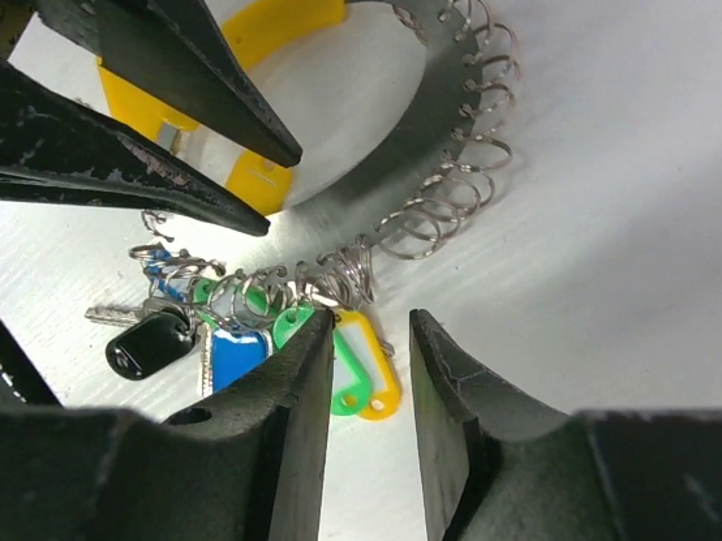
Panning which way, left or right, would be sensible if you want the black-tagged key at (162,338) centred in the shot? Answer: Left
If you stood opposite the camera facing the lens, which side is the black-tagged key at (162,338) on, left or right? Answer: Right
